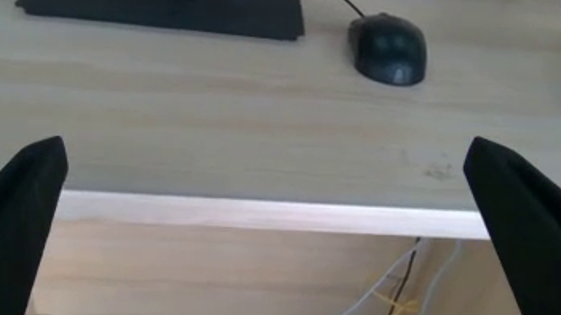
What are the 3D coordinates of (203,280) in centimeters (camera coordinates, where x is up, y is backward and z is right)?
(-21.6, -88.7, -13.3)

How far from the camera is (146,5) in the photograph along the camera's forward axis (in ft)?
1.28

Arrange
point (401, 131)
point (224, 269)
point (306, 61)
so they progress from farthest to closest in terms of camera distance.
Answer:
1. point (224, 269)
2. point (306, 61)
3. point (401, 131)

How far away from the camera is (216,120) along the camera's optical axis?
28.3 centimetres

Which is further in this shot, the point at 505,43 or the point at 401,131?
the point at 505,43

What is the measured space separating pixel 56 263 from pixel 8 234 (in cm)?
82.4

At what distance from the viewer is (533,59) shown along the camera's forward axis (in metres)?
0.43

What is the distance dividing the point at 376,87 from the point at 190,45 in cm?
12.8

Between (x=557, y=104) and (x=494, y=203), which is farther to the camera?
(x=557, y=104)

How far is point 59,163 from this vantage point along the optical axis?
12.3cm

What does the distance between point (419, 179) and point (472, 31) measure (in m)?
0.24

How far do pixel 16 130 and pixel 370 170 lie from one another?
0.589ft

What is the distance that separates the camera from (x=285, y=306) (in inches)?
37.33

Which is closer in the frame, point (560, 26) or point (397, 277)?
point (560, 26)

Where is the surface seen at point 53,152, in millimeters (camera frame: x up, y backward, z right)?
(1, -118, -54)

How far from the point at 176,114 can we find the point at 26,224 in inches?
7.31

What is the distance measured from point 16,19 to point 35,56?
5.9 centimetres

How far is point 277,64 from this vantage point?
35.1cm

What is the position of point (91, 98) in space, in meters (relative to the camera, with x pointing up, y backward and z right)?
(0.033, -0.282, -0.105)

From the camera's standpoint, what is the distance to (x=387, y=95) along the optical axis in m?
0.34

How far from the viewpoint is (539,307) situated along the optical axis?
104 millimetres

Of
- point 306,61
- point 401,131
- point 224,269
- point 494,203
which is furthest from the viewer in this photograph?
point 224,269

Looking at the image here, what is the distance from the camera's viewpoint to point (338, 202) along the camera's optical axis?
24.3 centimetres
